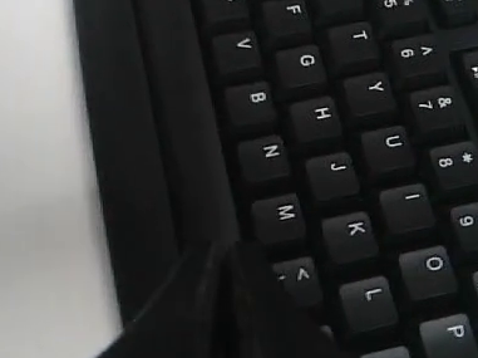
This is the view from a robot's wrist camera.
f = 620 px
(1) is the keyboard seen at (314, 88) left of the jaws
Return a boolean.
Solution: false
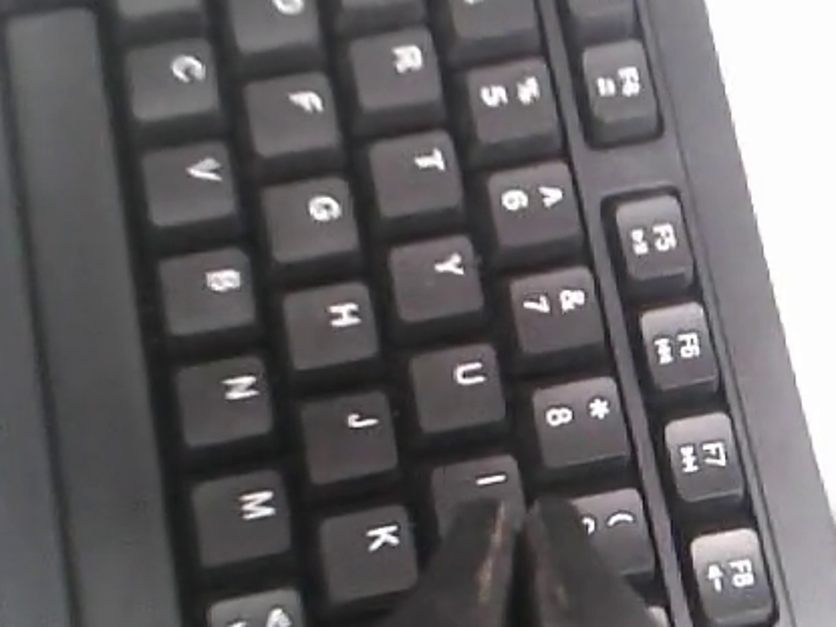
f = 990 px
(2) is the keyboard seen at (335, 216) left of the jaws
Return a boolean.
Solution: true
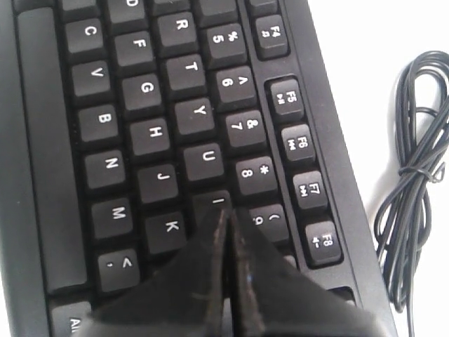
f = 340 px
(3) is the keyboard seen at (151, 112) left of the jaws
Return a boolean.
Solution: true
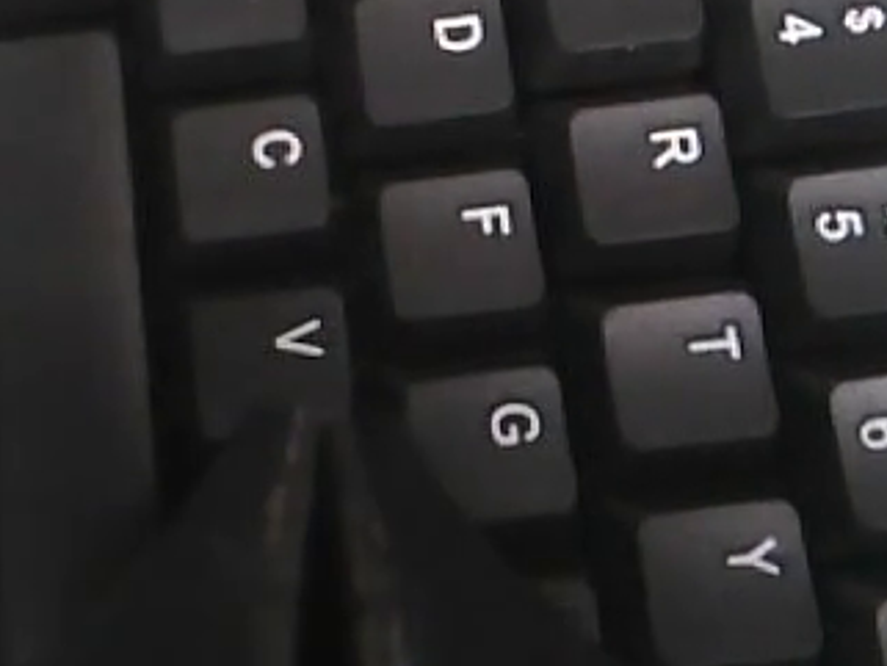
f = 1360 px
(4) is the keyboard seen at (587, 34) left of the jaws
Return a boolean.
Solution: false
